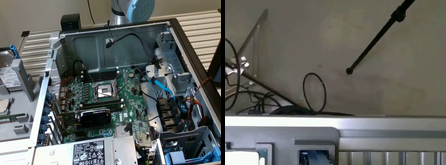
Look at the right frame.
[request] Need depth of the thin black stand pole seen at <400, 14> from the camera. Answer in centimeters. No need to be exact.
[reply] 71 cm
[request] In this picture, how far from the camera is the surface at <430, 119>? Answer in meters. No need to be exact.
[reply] 0.29 m
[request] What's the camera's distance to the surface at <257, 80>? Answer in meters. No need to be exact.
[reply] 0.83 m
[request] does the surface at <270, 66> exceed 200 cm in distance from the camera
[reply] no
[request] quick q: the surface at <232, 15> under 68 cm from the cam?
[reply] no
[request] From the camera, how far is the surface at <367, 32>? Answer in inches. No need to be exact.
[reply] 46 in
